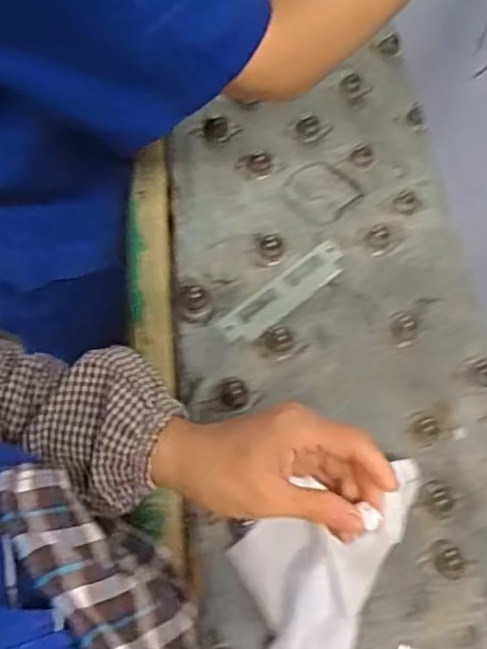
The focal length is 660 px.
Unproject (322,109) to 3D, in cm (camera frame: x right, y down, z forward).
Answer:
(8.8, -24.2, 72.7)

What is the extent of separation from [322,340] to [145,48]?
315 mm

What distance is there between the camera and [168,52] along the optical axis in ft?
1.326

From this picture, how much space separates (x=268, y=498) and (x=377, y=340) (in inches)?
10.82

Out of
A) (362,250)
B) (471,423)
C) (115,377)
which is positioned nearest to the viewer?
(115,377)

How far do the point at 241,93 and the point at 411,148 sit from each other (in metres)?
0.306

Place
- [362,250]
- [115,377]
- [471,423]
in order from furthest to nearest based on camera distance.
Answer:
[362,250]
[471,423]
[115,377]

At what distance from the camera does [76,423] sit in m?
0.405

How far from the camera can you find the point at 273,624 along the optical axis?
506mm

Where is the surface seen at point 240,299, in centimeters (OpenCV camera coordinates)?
(-0.2, -2.4, 63.1)

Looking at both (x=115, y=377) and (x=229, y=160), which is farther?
(x=229, y=160)

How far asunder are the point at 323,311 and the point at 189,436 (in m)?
0.270

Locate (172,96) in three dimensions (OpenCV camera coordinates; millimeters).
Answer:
(-46, -149, 430)

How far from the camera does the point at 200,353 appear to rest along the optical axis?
0.612 m

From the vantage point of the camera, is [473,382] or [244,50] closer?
[244,50]

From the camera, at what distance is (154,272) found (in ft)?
2.175

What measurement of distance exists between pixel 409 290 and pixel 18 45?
0.402 meters

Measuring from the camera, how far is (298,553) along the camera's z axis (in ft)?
1.714

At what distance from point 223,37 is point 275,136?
11.73 inches

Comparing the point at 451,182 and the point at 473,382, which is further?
the point at 451,182

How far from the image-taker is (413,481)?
543 millimetres

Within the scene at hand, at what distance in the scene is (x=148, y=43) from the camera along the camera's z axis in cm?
39.7

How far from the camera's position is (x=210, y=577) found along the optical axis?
0.535 m
